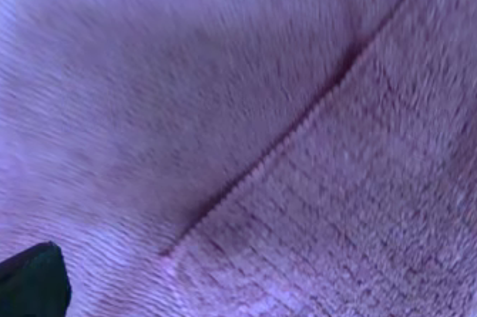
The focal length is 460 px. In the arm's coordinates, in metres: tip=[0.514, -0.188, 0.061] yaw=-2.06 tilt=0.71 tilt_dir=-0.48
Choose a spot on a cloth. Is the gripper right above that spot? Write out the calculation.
Cloth: pixel (234, 101)
Spot straight below the gripper: (286, 268)
Offset right in the picture ≈ -0.018 m
Offset up in the picture ≈ 0.053 m
Picture right, in the arm's axes = (cos(yaw), sin(yaw)) = (cos(-2.06), sin(-2.06)) = (-0.470, -0.883)
Picture up, in the arm's axes = (-sin(yaw), cos(yaw)) = (0.883, -0.470)
Move = offset right × picture right + offset up × picture up = -0.018 × (-0.470, -0.883) + 0.053 × (0.883, -0.470) = (0.055, -0.009) m
New position = tip + move = (0.514, -0.188) + (0.055, -0.009) = (0.569, -0.197) m
Distance to move = √(0.055² + (-0.009)²) = 0.056 m
Lined up (within 0.02 m)? 0.056 ≥ 0.02, so no
